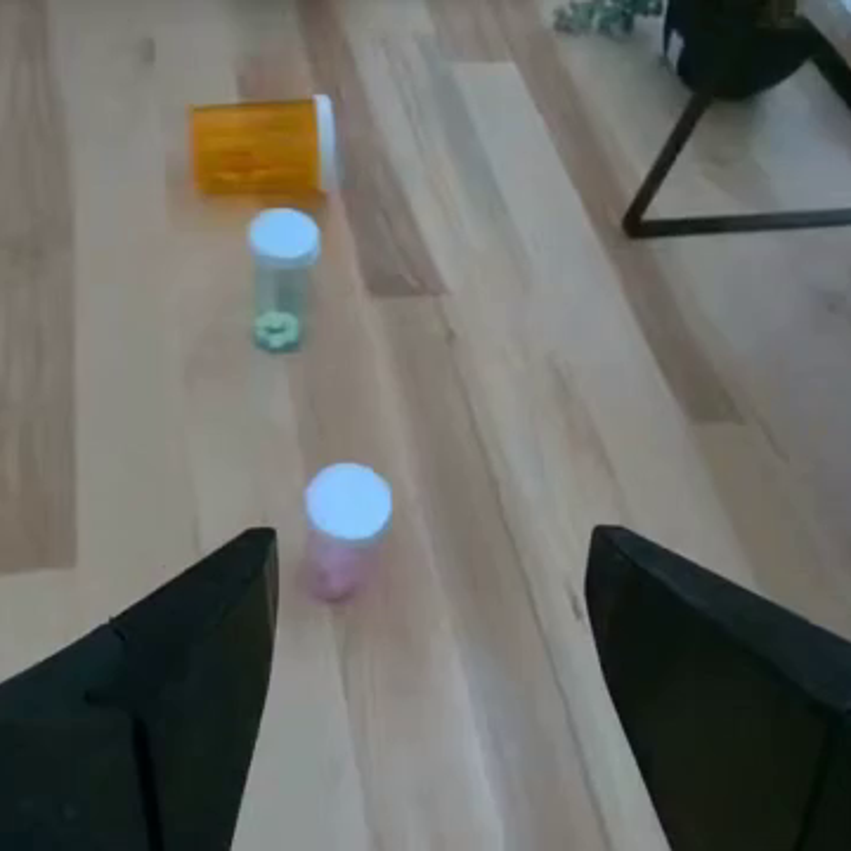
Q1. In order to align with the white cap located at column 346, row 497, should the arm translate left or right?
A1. left

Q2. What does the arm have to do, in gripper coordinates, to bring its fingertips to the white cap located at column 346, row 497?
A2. 0.7 inches to the left / 1.9 inches down / 4.7 inches forward

